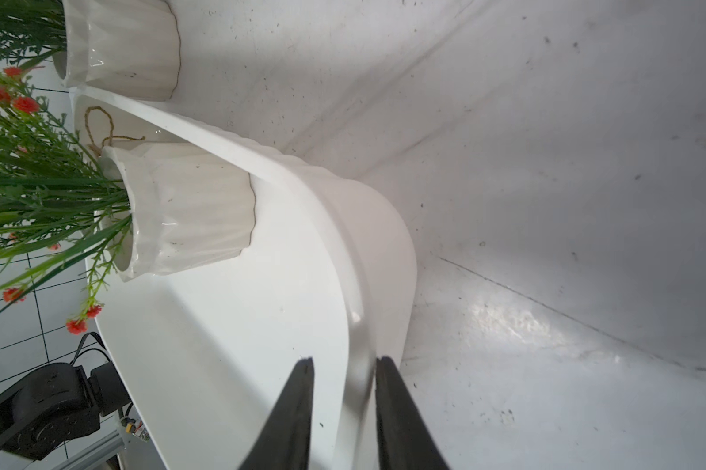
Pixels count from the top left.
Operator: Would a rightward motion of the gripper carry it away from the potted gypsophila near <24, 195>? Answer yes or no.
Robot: Yes.
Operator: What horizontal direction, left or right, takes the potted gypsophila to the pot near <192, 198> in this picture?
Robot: right
